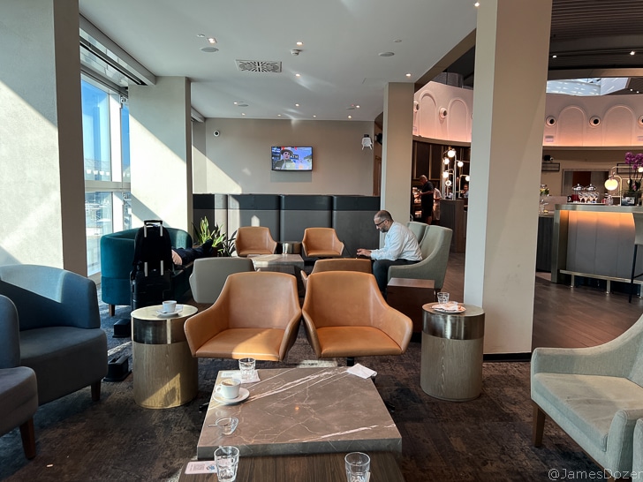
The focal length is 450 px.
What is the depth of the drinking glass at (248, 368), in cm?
243.0
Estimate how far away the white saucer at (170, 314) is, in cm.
311.1
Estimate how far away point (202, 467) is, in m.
1.70
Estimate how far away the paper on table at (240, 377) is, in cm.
249.4
